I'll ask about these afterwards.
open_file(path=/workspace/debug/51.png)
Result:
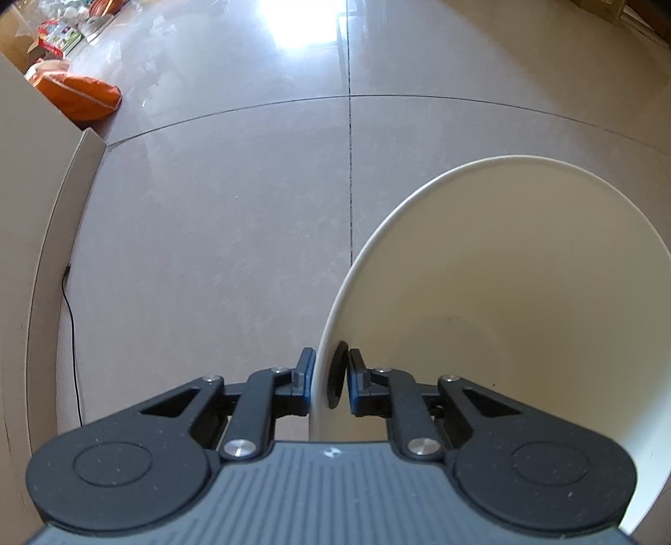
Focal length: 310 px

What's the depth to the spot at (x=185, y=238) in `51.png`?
Seen from the camera, the spot at (x=185, y=238) in `51.png` lies at a depth of 45.3 cm.
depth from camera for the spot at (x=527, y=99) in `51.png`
The spot at (x=527, y=99) in `51.png` sits 47.1 cm from the camera.
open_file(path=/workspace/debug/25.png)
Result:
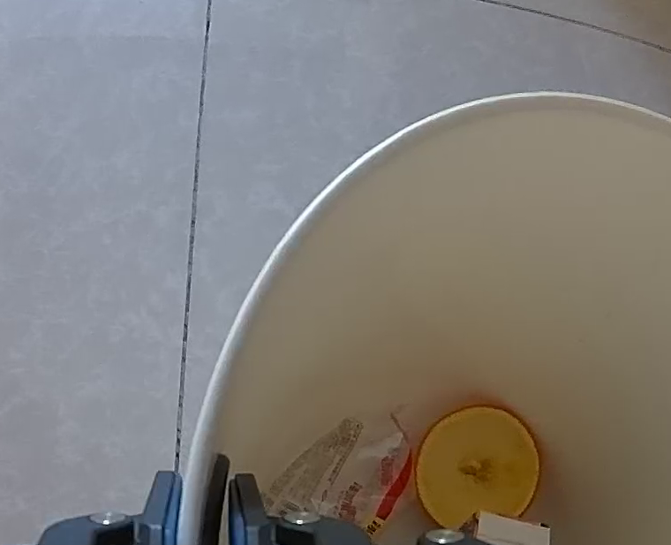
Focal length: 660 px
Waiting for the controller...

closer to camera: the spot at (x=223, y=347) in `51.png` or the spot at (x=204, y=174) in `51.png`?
Depth-wise, of the spot at (x=223, y=347) in `51.png` and the spot at (x=204, y=174) in `51.png`, the nearer is the spot at (x=223, y=347) in `51.png`.
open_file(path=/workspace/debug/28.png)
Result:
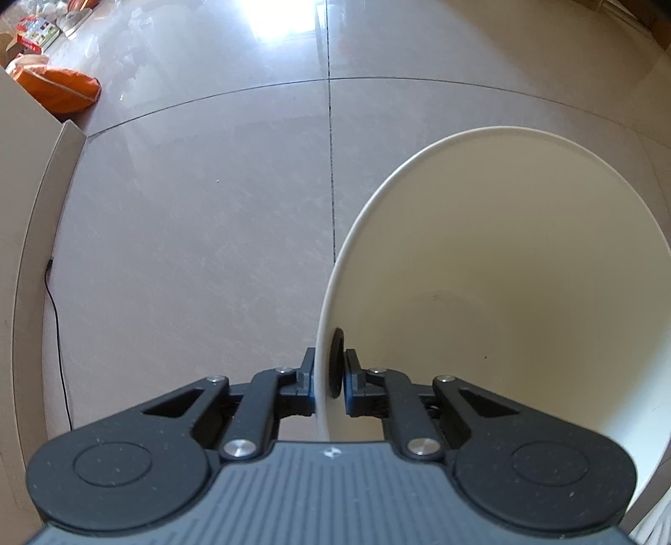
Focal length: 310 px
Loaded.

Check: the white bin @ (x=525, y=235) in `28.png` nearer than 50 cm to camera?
Yes.
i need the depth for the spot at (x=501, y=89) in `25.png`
The spot at (x=501, y=89) in `25.png` is at a depth of 54.7 cm.
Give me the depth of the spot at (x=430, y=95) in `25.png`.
The spot at (x=430, y=95) in `25.png` lies at roughly 52.5 cm from the camera.
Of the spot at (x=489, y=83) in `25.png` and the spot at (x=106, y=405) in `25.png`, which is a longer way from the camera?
In terms of distance to the camera, between the spot at (x=489, y=83) in `25.png` and the spot at (x=106, y=405) in `25.png` the larger belongs to the spot at (x=489, y=83) in `25.png`.
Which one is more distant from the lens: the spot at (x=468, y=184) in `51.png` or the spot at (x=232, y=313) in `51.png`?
Of the spot at (x=468, y=184) in `51.png` and the spot at (x=232, y=313) in `51.png`, the one with the larger depth is the spot at (x=232, y=313) in `51.png`.
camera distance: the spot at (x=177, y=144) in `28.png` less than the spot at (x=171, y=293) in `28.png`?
No.
